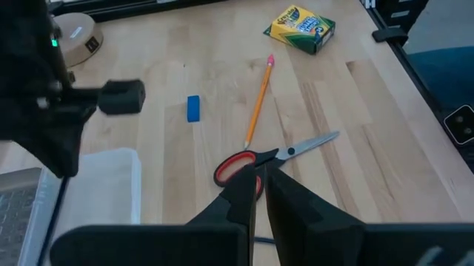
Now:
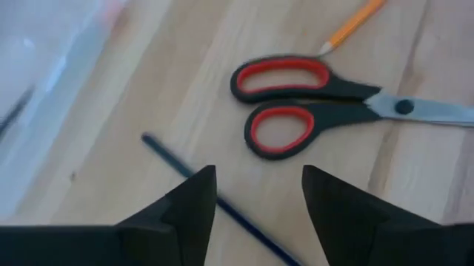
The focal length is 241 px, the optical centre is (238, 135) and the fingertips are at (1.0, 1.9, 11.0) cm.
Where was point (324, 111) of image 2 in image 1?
[262, 170]
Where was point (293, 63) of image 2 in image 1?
[237, 157]
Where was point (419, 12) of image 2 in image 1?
[275, 109]
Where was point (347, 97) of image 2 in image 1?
[267, 159]
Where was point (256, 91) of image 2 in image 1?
[228, 177]
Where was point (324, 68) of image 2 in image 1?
[250, 152]
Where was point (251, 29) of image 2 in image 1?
[210, 152]
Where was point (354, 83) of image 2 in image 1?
[266, 152]
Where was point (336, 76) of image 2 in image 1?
[258, 153]
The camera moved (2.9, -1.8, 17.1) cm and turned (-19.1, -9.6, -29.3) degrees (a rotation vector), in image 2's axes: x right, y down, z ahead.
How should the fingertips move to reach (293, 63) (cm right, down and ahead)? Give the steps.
In image 1: (237, 157)
Lens distortion: small
Without the rotation = (237, 157) rotated by (19.1, 9.6, 29.3) degrees = (287, 86)
Shift in y = 86 − 63 = 23 px
Pixels from centre = 86 − 135 = -49 px
Depth = (focal length × move down − pixels from centre × move ahead) / shift = (241 × (-1.8) − (-49) × 17.1) / 23 = (-433.8 − (-837.9)) / 23 = 404.1 / 23 = 17.6 cm
Right of the camera = (x − centre x) × depth / focal length = (293 − 238) × 17.6 / 241 = 4.0 cm
Down from the camera = (y − centre y) × depth / focal length = (63 − 135) × 17.6 / 241 = -5.3 cm
Offset = (right, down, depth) − fingertips = (4.0, -5.3, 17.6) − (1.0, 1.9, 11.0) = (3.0, -7.2, 6.6) cm
Between the fingers? no
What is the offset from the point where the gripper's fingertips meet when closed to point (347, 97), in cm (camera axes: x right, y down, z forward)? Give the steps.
In image 1: (267, 159)
Lens distortion: small
Without the rotation = (267, 159) rotated by (19.1, 9.6, 29.3) degrees = (313, 103)
Shift in x = 313 − 347 = -34 px
Pixels from centre = 313 − 238 = 75 px
Depth = (focal length × move right − pixels from centre × move ahead) / shift = (241 × 2.9 − 75 × 17.1) / (-34) = (698.9 − 1282.5) / (-34) = -583.6 / (-34) = 17.2 cm
Right of the camera = (x − centre x) × depth / focal length = (347 − 238) × 17.2 / 241 = 7.8 cm
Down from the camera = (y − centre y) × depth / focal length = (97 − 135) × 17.2 / 241 = -2.7 cm
Offset = (right, down, depth) − fingertips = (7.8, -2.7, 17.2) − (1.0, 1.9, 11.0) = (6.8, -4.6, 6.2) cm
Between the fingers? no
